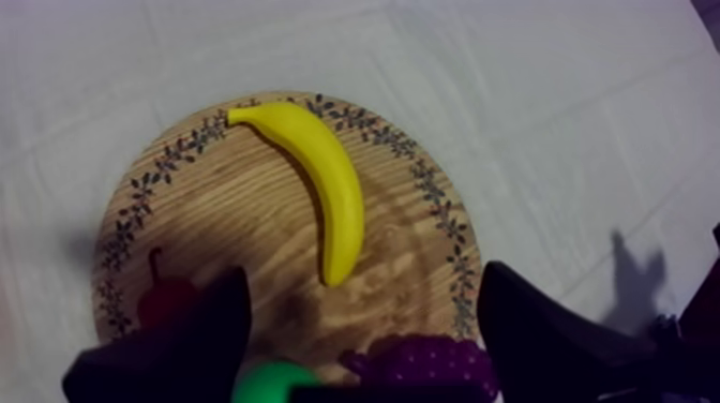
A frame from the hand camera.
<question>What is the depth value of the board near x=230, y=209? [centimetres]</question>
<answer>About 31.6 centimetres.</answer>
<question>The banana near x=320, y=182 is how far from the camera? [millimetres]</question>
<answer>About 304 millimetres.</answer>
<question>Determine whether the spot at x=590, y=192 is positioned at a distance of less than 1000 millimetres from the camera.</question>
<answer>Yes.</answer>
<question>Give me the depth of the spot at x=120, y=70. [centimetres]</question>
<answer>About 31.2 centimetres.</answer>
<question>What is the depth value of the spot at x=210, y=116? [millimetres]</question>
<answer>About 314 millimetres.</answer>
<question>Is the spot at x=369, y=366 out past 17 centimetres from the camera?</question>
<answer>Yes.</answer>
